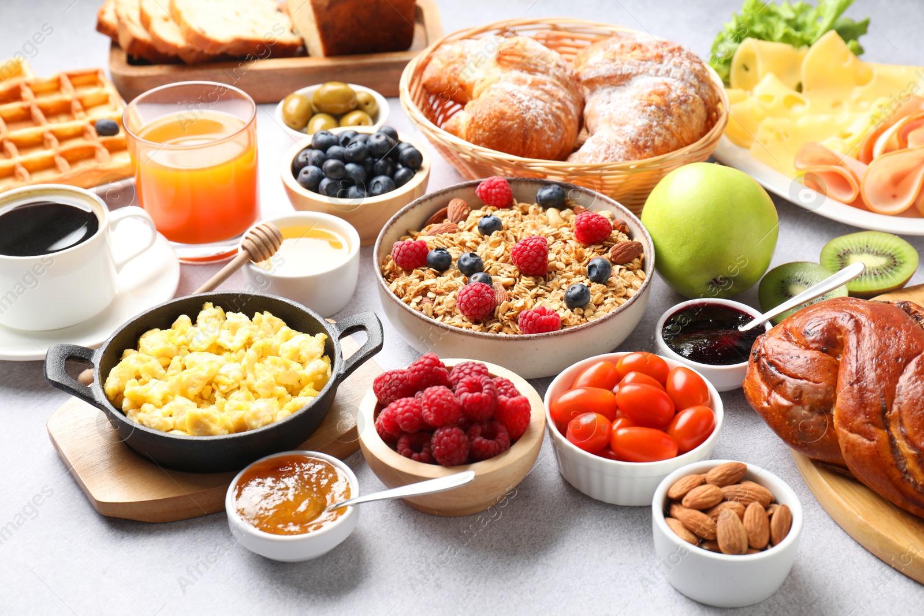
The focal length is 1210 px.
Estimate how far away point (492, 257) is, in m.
0.826
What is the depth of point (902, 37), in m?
1.192
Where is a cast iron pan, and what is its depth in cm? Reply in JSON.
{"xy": [215, 444], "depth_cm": 68.7}
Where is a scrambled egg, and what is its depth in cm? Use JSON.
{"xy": [219, 373], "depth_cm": 72.3}
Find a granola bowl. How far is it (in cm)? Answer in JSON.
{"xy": [520, 291], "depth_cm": 80.3}
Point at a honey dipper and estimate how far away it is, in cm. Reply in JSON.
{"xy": [249, 250], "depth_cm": 82.0}
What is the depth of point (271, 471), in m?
0.696
